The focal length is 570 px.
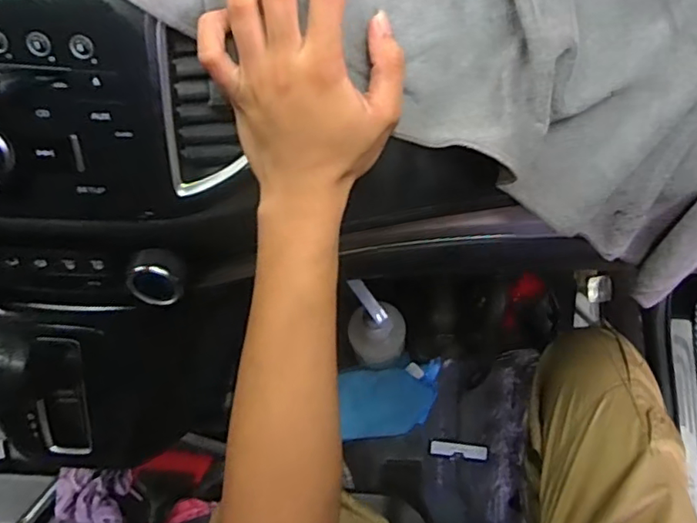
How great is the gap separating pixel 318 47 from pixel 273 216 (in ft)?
0.337

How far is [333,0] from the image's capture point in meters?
0.304

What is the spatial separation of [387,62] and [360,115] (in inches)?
1.31

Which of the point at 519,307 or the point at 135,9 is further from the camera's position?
the point at 519,307

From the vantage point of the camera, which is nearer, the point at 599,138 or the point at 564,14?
the point at 564,14

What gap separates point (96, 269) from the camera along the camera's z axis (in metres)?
0.434

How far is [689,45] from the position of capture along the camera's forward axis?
1.100 feet

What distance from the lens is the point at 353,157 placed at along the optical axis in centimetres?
33.9

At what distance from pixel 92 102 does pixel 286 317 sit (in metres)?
0.173

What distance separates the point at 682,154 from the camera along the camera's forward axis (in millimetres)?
356

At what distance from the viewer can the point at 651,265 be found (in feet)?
1.417

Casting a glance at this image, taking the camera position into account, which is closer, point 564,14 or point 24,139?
point 564,14

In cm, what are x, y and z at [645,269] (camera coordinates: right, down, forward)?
(23.9, 0.6, 43.8)

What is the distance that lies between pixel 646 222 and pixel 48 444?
1.769 feet

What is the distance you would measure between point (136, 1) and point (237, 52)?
0.059m

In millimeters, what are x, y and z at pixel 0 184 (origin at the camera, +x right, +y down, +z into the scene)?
(-225, -50, 390)

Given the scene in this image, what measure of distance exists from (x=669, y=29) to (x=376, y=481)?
2.564 feet

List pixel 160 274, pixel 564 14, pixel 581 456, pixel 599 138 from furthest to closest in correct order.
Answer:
pixel 581 456 → pixel 160 274 → pixel 599 138 → pixel 564 14

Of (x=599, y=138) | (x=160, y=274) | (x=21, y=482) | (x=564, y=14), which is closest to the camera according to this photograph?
(x=564, y=14)

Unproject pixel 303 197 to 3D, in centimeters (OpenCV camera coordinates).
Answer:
(-2.6, -3.8, 34.4)

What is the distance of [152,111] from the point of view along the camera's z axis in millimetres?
356

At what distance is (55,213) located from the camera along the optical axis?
405mm

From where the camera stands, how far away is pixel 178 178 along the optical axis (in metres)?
0.385
